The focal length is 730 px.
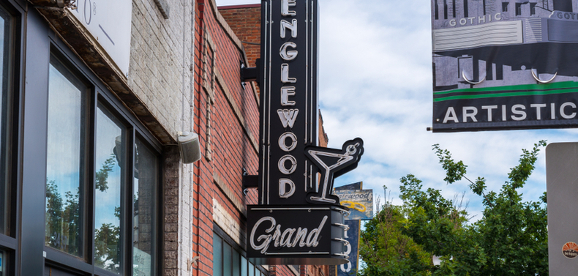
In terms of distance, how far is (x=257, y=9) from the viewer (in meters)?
18.4

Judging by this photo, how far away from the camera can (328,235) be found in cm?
1173

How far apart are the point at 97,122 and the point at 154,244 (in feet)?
6.74

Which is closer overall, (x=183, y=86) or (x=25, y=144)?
(x=25, y=144)

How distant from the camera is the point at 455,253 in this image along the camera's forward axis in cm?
1748

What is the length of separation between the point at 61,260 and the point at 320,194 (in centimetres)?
663

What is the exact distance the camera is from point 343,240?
1215 centimetres

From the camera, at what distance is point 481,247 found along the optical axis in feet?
55.3

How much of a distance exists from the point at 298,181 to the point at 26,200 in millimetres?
7406

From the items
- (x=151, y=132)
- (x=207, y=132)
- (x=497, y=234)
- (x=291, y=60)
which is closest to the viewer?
(x=151, y=132)

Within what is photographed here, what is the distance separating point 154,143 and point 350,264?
2727 cm

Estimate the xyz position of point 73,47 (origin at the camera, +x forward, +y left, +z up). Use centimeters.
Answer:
(598, 175, 73)

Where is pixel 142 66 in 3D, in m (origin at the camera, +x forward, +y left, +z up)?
(7.34, 1.47, 0.71)

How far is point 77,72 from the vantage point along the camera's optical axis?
6.20m

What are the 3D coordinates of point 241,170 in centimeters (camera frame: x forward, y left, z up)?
(1288, 85, -57)

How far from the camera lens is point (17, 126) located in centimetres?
497

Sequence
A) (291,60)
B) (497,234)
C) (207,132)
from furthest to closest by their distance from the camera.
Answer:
(497,234), (291,60), (207,132)

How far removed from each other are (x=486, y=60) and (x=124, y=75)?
3.39 metres

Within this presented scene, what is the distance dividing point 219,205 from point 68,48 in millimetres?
5340

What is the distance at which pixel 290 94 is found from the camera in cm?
1244

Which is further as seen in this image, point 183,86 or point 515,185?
point 515,185

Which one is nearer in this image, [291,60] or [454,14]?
[454,14]

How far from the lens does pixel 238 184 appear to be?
41.3 feet
